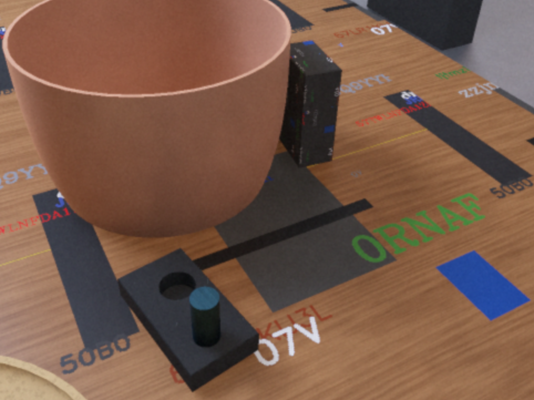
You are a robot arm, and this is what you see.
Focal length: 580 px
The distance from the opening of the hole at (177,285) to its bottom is 1.2 centimeters.
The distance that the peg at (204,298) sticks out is 3.1 centimeters.
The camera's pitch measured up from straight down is 50 degrees.
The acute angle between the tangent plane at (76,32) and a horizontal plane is 88 degrees.
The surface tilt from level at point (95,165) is 86 degrees.
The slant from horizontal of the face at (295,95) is 90 degrees.
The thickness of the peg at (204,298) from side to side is 1.5 centimeters.
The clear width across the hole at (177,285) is 2.2 centimeters.
